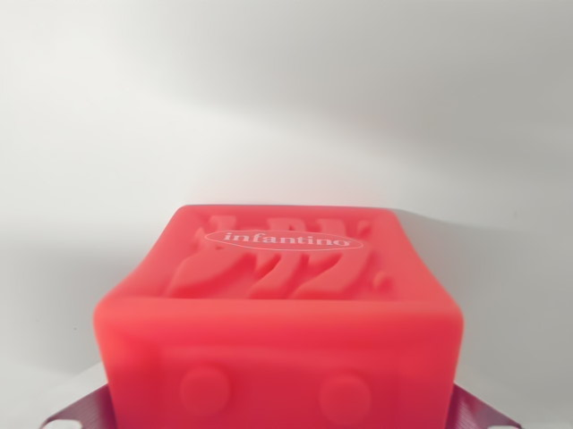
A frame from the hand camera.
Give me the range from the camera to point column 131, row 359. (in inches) 2.8 inches
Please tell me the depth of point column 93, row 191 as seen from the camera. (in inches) 4.5 inches
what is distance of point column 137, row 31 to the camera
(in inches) 4.1 inches
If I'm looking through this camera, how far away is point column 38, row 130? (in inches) 4.3 inches
